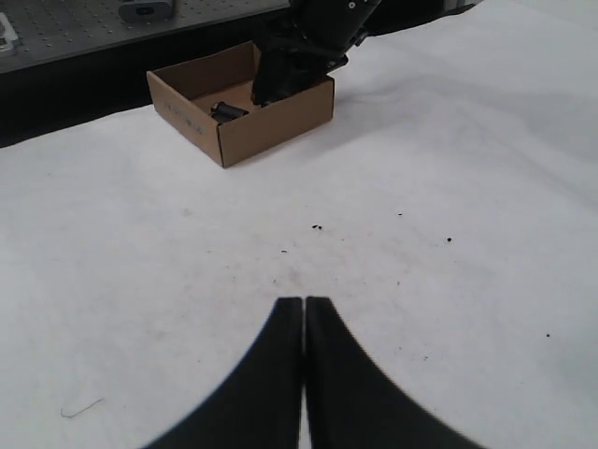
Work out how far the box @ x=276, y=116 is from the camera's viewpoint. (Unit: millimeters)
462 mm

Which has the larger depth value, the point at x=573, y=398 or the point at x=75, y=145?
the point at x=75, y=145

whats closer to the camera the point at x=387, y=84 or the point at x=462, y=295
the point at x=462, y=295

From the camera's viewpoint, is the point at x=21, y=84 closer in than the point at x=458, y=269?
no

